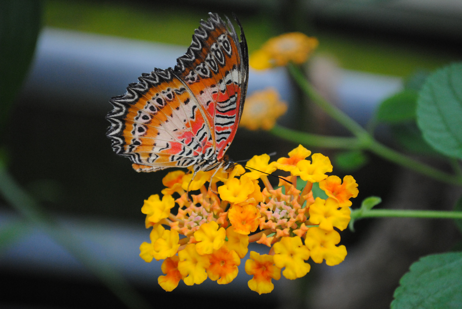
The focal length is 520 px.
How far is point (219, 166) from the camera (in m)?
0.14
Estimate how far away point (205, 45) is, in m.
0.14
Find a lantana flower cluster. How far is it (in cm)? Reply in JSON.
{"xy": [248, 221], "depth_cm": 11.9}
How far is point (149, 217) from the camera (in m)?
0.13
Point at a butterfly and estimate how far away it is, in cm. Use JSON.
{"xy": [185, 105], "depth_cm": 14.6}
